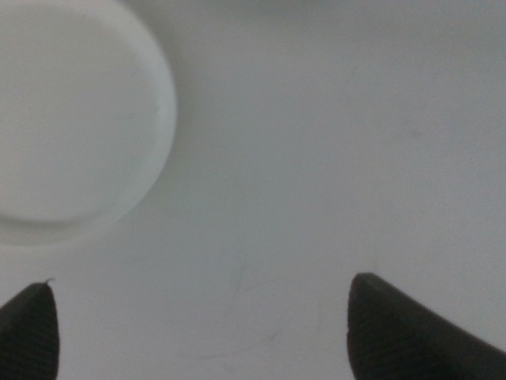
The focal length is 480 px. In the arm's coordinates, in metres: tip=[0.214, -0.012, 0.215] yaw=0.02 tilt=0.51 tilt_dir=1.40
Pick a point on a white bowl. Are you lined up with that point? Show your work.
White bowl: at (23, 116)
Where the gripper would land: (168, 272)
Offset right in the picture ≈ -0.093 m
Offset up in the picture ≈ 0.108 m
Picture right, in the arm's axes = (cos(yaw), sin(yaw)) = (cos(0.02), sin(0.02)) = (1.000, 0.020)
Picture up, in the arm's axes = (-sin(yaw), cos(yaw)) = (-0.020, 1.000)
Move = offset right × picture right + offset up × picture up = -0.093 × (1.000, 0.020) + 0.108 × (-0.020, 1.000) = (-0.095, 0.106) m
New position = tip + move = (0.214, -0.012) + (-0.095, 0.106) = (0.119, 0.094) m
Distance to move = √((-0.095)² + 0.106²) = 0.142 m
Lined up (within 0.02 m)? 0.142 ≥ 0.02, so no
